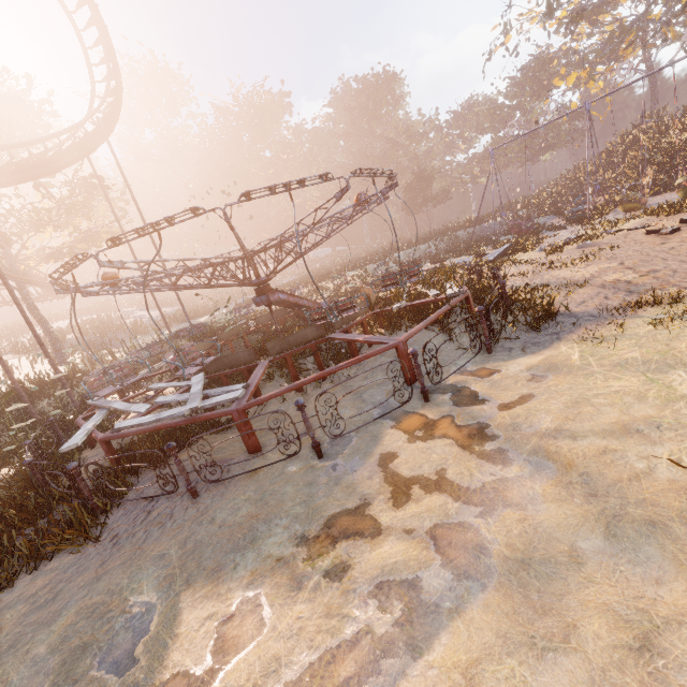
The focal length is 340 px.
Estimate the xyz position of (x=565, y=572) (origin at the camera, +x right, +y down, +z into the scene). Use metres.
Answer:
(1.67, 1.73, 2.59)

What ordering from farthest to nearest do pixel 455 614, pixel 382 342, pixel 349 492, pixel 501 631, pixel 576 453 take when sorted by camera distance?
pixel 382 342, pixel 349 492, pixel 576 453, pixel 455 614, pixel 501 631

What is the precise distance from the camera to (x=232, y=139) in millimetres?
62469

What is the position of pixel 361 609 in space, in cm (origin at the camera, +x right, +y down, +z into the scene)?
(15, 220, 284)

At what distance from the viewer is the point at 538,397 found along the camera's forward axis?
4844mm

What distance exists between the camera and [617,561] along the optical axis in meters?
2.54

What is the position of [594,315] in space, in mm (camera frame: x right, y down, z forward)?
(4618, -524, 6328)

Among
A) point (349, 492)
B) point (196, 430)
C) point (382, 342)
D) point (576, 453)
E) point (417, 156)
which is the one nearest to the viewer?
point (576, 453)

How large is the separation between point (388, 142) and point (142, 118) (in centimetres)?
4290

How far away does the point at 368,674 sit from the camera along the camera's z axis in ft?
7.84

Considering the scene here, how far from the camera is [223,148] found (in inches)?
2552

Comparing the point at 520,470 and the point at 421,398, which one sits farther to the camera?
the point at 421,398

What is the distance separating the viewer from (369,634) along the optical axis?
2631 mm

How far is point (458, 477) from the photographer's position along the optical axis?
3947 mm

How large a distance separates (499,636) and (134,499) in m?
5.46

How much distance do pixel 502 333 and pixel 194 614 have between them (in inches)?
272

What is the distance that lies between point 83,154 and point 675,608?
23821 mm

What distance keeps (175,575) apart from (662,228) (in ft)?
54.6

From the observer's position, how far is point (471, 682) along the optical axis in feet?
6.96

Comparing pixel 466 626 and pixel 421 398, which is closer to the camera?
pixel 466 626

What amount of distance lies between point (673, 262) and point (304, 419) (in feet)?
30.6

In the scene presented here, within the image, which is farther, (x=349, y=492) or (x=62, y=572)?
(x=62, y=572)

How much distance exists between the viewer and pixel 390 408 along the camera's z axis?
237 inches
